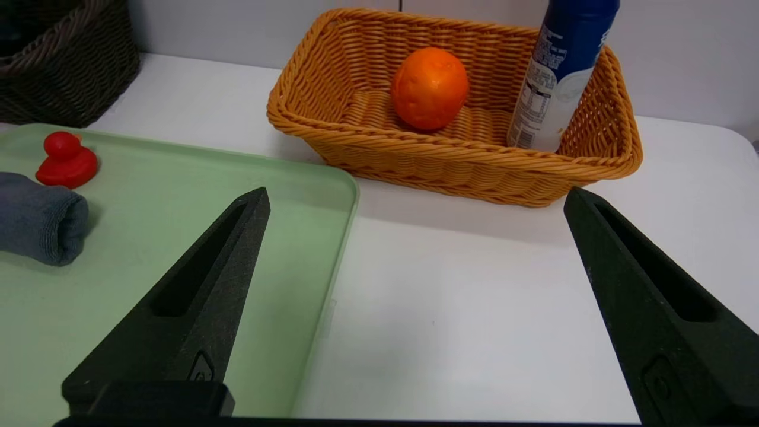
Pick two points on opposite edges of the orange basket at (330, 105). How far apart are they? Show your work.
Real size: about 29.1 cm
Edges: (276, 85), (637, 131)
Size in pixels = sqrt((637 - 276)^2 + (131 - 85)^2) = 364 px
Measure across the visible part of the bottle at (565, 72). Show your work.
Real size: about 4.7 cm
Edges: (530, 61), (588, 80)
Size in pixels = sqrt((588 - 530)^2 + (80 - 61)^2) = 61 px
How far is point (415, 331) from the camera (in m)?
0.29
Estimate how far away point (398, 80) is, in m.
0.37
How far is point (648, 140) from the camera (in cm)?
41.9
